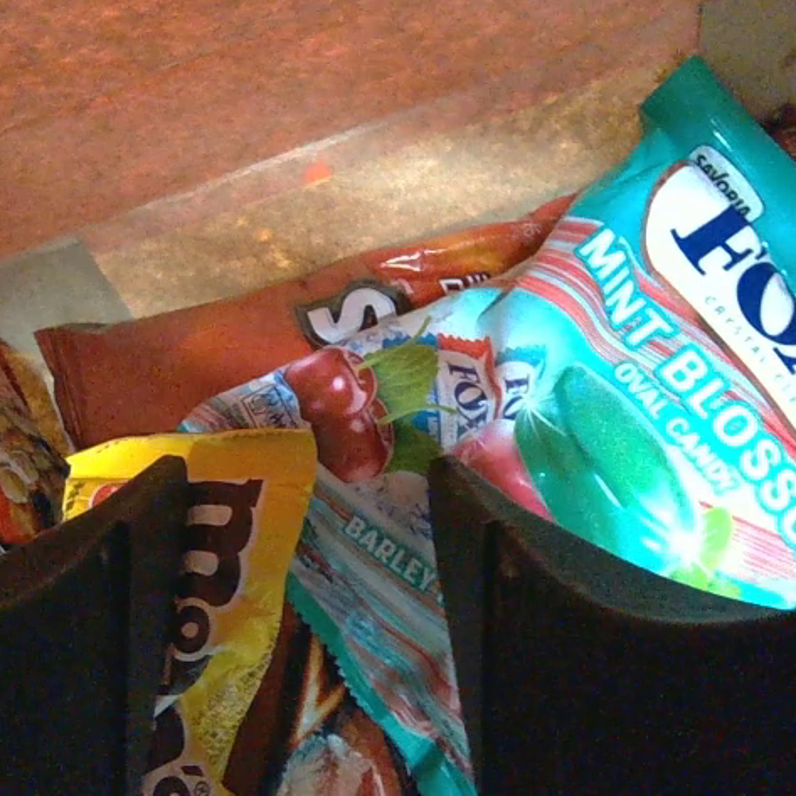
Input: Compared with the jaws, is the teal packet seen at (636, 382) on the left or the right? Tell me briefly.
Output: Right, judging by the image.
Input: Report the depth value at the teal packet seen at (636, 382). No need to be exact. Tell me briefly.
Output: About 15 cm from the camera.
